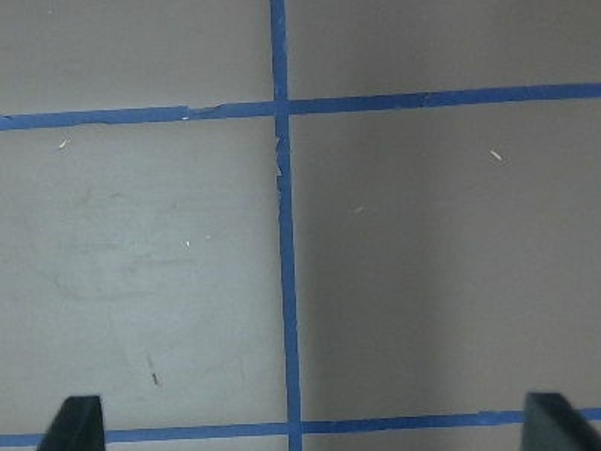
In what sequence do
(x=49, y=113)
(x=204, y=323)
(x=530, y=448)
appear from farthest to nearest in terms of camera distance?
(x=204, y=323)
(x=49, y=113)
(x=530, y=448)

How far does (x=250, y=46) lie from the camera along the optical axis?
0.471 metres

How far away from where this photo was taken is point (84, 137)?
0.477 meters

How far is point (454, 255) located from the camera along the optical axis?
0.502 metres

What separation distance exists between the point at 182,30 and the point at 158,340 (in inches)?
8.66

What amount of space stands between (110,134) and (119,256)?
0.087 m

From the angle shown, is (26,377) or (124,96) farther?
(26,377)

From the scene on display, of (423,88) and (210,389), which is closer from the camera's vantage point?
(423,88)

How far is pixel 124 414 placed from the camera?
0.513m

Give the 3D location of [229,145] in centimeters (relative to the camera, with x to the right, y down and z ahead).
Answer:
(-4.9, -5.6, 48.2)

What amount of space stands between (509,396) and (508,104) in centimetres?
21.3

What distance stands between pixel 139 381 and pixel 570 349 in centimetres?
31.8

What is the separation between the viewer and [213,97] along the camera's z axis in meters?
0.476

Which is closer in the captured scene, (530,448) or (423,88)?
(530,448)

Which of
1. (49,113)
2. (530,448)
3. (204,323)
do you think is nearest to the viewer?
(530,448)

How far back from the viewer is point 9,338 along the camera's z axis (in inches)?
19.67

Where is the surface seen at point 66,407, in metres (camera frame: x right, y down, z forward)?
(-0.046, 0.036, 0.135)

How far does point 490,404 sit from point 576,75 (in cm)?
24.2

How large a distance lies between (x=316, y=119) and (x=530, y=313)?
0.685 ft

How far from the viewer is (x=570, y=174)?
49.5cm

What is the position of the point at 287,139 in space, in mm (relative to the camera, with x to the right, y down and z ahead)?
(-9, -60, 483)

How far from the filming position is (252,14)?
467mm

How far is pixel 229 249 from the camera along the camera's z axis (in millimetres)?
495
